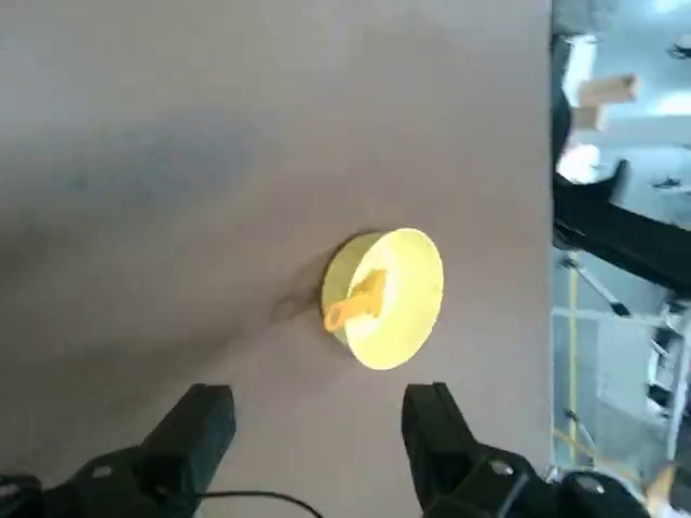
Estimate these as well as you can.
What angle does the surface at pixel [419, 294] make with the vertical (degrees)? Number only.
23
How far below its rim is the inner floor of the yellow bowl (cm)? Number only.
4
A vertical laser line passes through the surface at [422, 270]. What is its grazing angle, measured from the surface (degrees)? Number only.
22
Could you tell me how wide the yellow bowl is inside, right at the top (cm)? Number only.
11
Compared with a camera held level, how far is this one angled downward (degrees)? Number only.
47
